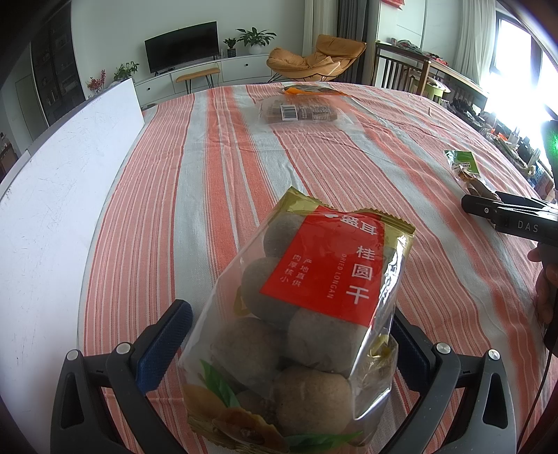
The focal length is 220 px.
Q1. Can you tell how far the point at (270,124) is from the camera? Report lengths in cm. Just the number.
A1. 24.2

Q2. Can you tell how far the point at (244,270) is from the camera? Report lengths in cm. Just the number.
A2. 8.0

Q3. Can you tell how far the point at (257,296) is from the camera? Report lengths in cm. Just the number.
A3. 7.2

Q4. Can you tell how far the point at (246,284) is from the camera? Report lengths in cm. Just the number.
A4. 7.6

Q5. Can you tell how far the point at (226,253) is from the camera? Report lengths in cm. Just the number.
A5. 13.4

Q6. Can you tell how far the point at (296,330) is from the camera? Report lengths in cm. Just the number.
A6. 6.4

